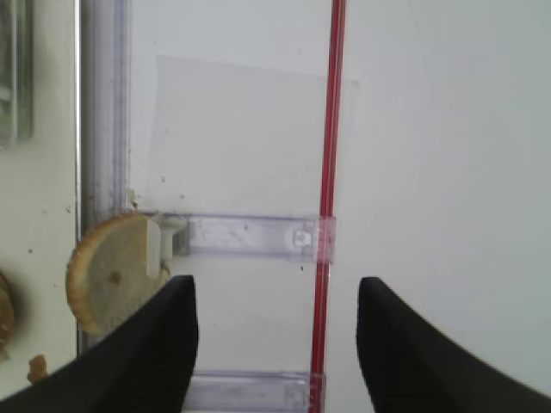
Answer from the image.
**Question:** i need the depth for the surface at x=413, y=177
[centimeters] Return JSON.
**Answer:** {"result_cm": 33.2}

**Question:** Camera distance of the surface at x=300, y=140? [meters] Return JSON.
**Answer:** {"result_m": 0.329}

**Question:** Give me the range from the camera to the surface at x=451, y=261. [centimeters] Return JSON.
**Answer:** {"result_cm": 34.0}

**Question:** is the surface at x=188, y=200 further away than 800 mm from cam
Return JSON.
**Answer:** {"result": false}

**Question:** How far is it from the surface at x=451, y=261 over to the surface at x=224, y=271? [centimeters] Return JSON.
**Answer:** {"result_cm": 18.3}

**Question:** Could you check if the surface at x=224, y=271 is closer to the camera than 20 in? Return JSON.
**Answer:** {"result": true}

